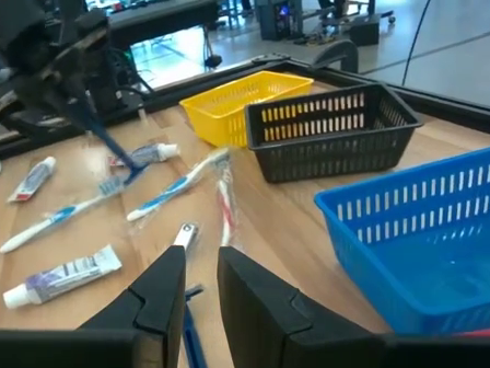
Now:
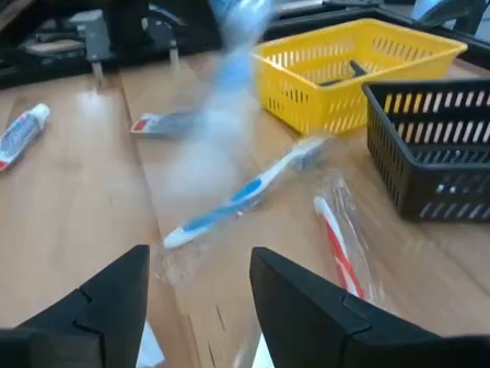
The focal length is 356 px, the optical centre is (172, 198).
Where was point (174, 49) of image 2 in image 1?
[141, 109]
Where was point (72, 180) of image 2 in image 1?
[72, 198]
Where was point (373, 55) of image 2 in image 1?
[269, 92]
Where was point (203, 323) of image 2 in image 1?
[146, 251]
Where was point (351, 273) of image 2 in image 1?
[228, 216]
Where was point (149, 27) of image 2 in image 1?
[123, 97]
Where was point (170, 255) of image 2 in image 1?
[130, 223]
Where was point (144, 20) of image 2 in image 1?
[118, 92]
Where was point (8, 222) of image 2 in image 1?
[32, 226]
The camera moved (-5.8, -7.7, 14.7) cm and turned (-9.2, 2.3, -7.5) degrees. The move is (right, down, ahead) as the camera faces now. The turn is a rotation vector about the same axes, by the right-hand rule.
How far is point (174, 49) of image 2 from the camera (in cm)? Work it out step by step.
Match in image 1: (141, 109)
Lens distortion: small
Corrected for the turn = (141, 109) rotated by (9.2, -2.3, 7.5) degrees = (141, 40)
Parallax in x = 141 - 174 = -33 px
Pixels from centre = 141 - 172 = -31 px
Depth = (focal length · move right - pixels from centre · move ahead) / parallax = (356 · (-5.8) - (-31) · 14.7) / (-33) = (-2064.8 - (-455.7)) / (-33) = -1609.1 / (-33) = 48.8 cm
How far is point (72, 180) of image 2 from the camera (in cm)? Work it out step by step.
Match in image 1: (72, 198)
Lens distortion: small
Corrected for the turn = (72, 198) rotated by (9.2, -2.3, 7.5) degrees = (59, 126)
Parallax in y = 126 - 180 = -54 px
Pixels from centre = 126 - 198 = -72 px
Depth = (focal length · move down - pixels from centre · move ahead) / parallax = (356 · (-7.7) - (-72) · 14.7) / (-54) = (-2741.2 - (-1058.4)) / (-54) = -1682.8 / (-54) = 31.2 cm
